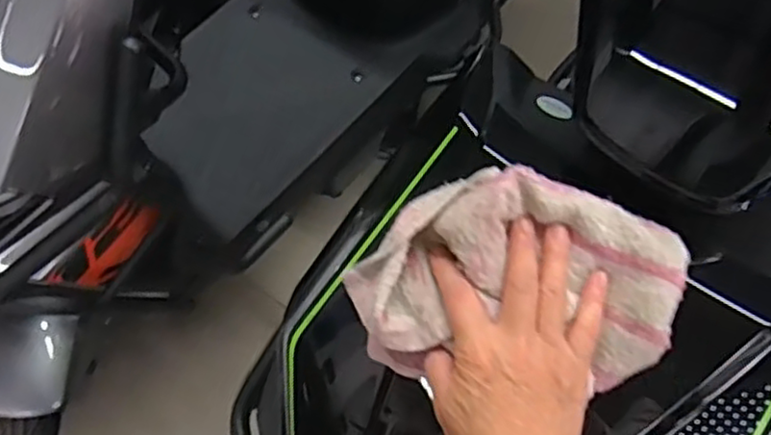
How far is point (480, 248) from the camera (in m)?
0.399
